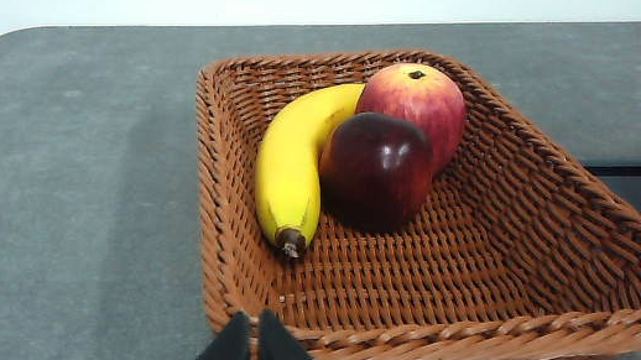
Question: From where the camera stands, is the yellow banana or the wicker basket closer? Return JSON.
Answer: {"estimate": "wicker basket"}

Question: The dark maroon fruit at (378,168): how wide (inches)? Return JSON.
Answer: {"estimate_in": 2.4}

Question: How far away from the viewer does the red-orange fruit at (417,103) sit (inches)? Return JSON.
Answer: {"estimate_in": 13.1}

